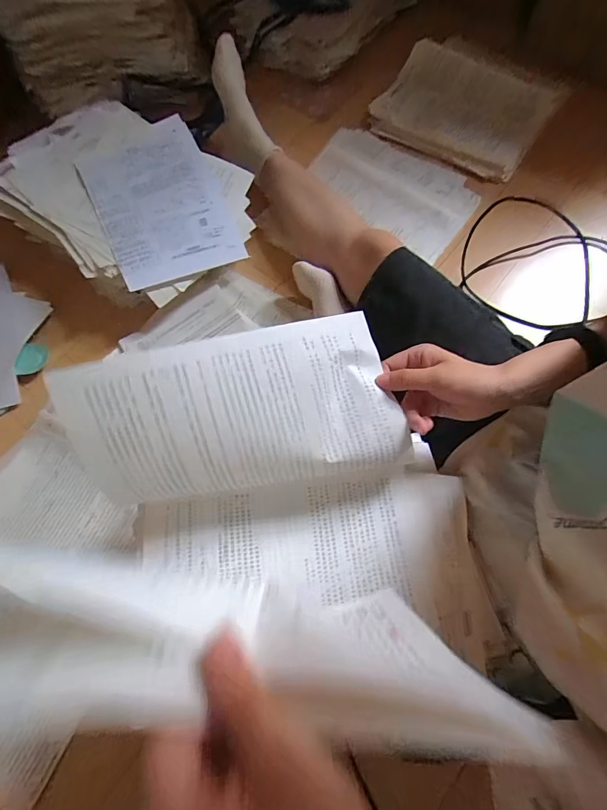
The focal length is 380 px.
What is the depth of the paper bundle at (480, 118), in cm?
73.3
